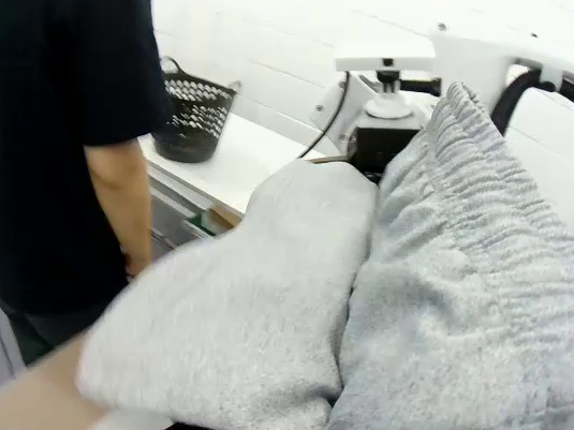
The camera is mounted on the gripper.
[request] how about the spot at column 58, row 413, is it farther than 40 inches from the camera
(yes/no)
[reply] no
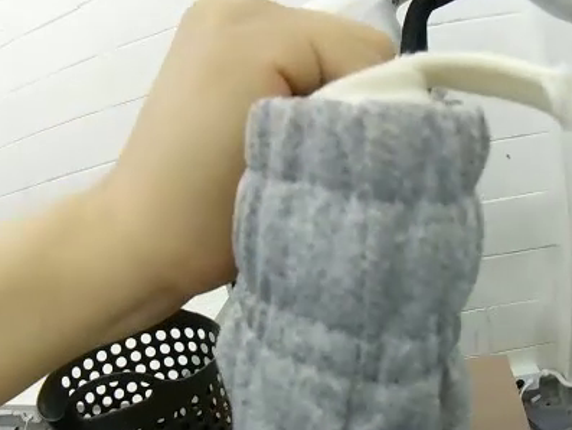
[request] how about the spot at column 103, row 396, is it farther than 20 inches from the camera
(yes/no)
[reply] yes
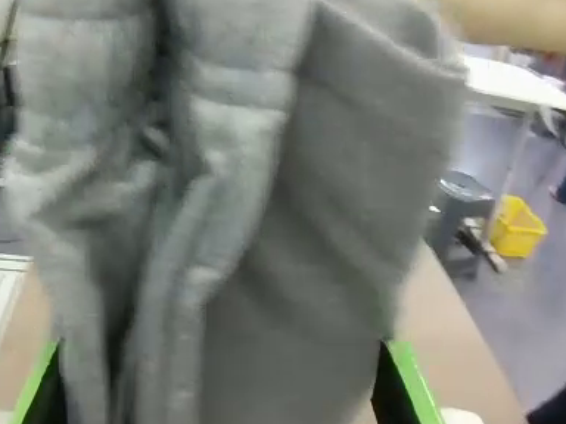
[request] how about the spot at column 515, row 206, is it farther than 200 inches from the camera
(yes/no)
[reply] no
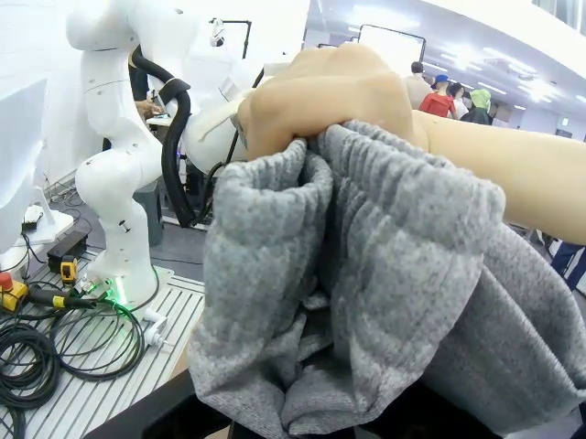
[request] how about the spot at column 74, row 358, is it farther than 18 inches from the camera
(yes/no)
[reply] yes
